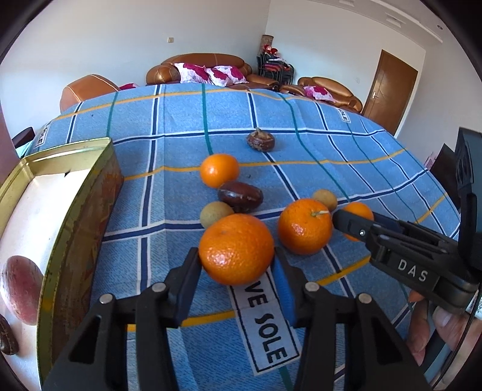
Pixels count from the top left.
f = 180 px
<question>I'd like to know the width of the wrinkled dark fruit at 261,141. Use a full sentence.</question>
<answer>The wrinkled dark fruit at 261,141 is roughly 0.040 m across.</answer>
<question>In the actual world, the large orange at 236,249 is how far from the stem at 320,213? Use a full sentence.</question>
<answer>A straight line from the large orange at 236,249 to the stem at 320,213 would be 0.071 m long.</answer>
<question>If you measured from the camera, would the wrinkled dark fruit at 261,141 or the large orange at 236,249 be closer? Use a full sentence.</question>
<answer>Comparing the wrinkled dark fruit at 261,141 with the large orange at 236,249, the nearer to the camera is the large orange.</answer>
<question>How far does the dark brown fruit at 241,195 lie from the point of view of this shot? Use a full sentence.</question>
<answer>Judging by eye, the dark brown fruit at 241,195 is 0.149 m from the camera.</answer>
